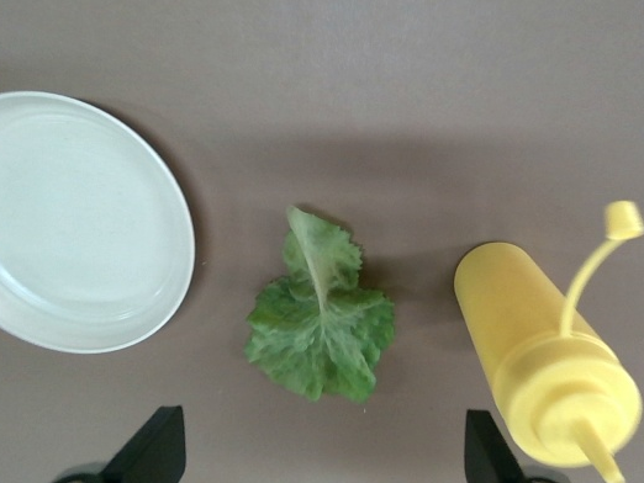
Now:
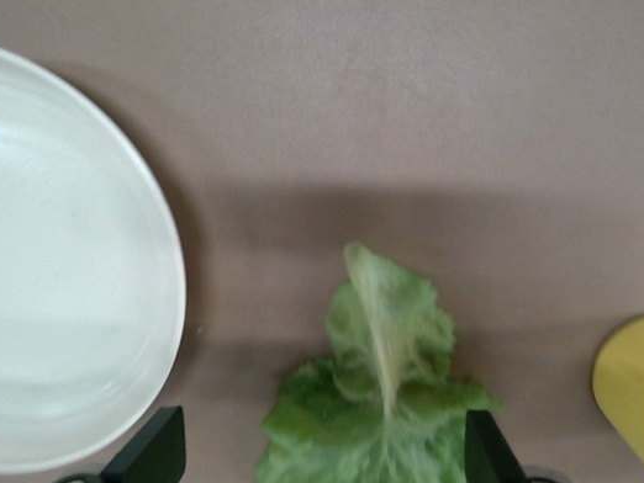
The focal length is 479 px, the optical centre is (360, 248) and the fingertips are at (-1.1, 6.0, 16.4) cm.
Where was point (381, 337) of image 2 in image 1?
[311, 262]
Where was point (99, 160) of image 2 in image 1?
[134, 159]
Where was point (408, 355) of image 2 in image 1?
[332, 272]
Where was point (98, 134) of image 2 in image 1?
[131, 143]
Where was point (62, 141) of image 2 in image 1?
[109, 147]
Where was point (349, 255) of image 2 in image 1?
[288, 212]
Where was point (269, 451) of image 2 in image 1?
[252, 336]
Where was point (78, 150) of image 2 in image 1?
[119, 153]
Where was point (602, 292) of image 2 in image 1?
[457, 228]
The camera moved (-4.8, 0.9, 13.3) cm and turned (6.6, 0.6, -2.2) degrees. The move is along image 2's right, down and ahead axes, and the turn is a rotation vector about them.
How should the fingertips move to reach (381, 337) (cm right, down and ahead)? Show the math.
Match in image 1: (311, 262)
Lens distortion: small
Corrected for the turn = (311, 262) rotated by (-6.6, -0.6, 2.2) degrees = (304, 316)
Shift in x = 304 − 381 = -77 px
Pixels from centre = 304 − 360 = -56 px
Depth = (focal length × move right − pixels from centre × move ahead) / shift = (479 × (-4.8) − (-56) × 13.3) / (-77) = (-2299.2 − (-744.8)) / (-77) = -1554.4 / (-77) = 20.2 cm
Right of the camera = (x − centre x) × depth / focal length = (381 − 360) × 20.2 / 479 = 0.9 cm
Down from the camera = (y − centre y) × depth / focal length = (337 − 248) × 20.2 / 479 = 3.8 cm
From the fingertips = (right, down, depth) − fingertips = (0.9, 3.8, 20.2) − (-1.1, 6.0, 16.4) = (2.0, -2.2, 3.8) cm
Is that point where the fingertips would close? no
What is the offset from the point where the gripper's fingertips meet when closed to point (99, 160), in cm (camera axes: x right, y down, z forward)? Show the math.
Match in image 1: (134, 159)
Lens distortion: small
Corrected for the turn = (134, 159) rotated by (-6.6, -0.6, 2.2) degrees = (134, 206)
Shift in y = 206 − 160 = 46 px
Pixels from centre = 206 − 248 = -42 px
Depth = (focal length × move down − pixels from centre × move ahead) / shift = (479 × 0.9 − (-42) × 13.3) / 46 = (431.1 − (-558.6)) / 46 = 989.7 / 46 = 21.5 cm
Right of the camera ≈ -11.9 cm
Down from the camera ≈ -4.0 cm
From the fingertips = (right, down, depth) − fingertips = (-11.9, -4.0, 21.5) − (-1.1, 6.0, 16.4) = (-10.8, -10.0, 5.1) cm
Is that point where the fingertips would close? no
